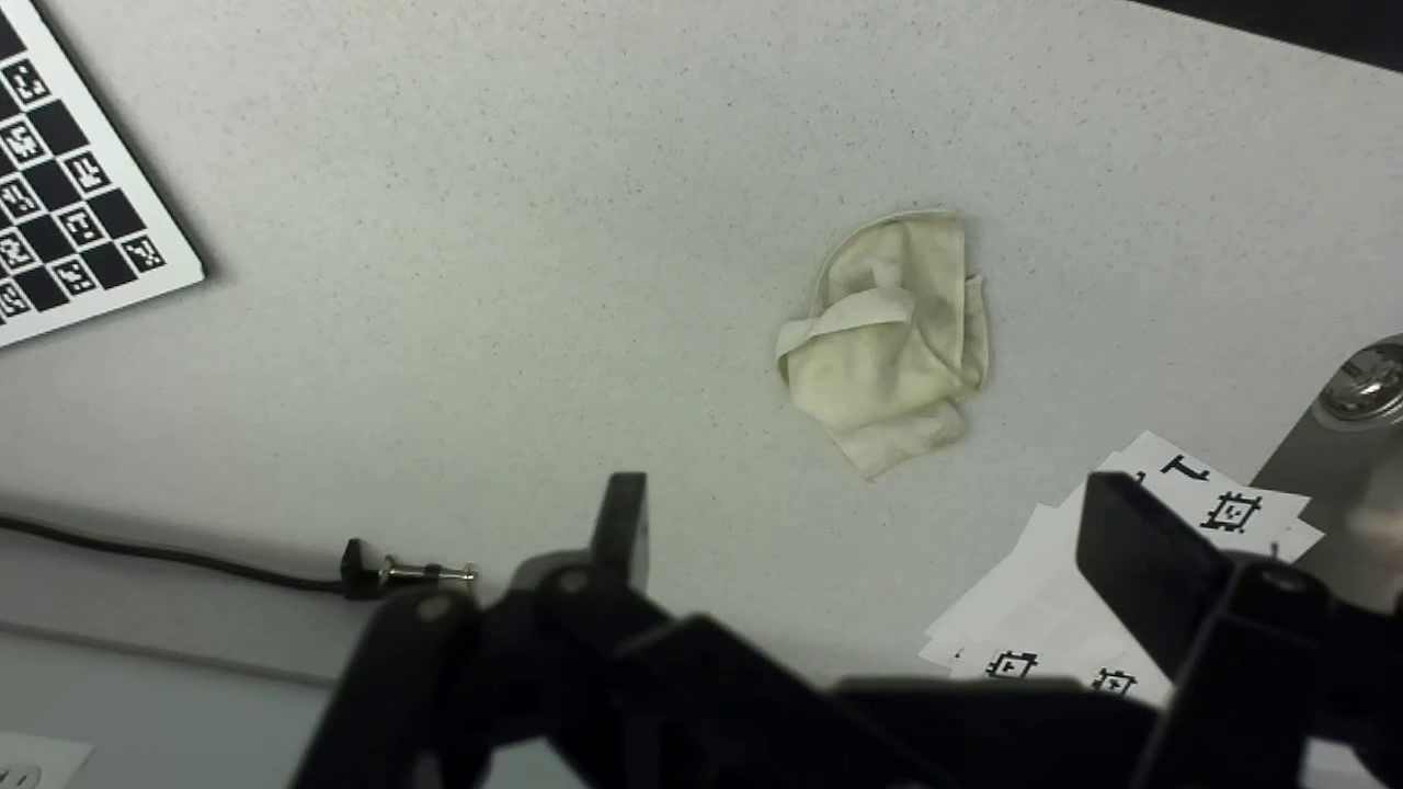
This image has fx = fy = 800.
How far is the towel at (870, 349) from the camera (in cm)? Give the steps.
Actual size: about 15.1 cm
Opposite edges: (788, 386), (982, 301)
Size in the image = sqrt((982 - 788)^2 + (386 - 301)^2) = 212 px
Distance from the camera = focal length * actual size / size in the image = 800 * 15.1 / 212 = 57.0 cm
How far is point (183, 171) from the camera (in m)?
0.556
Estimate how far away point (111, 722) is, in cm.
62.6
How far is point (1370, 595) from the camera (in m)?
0.724
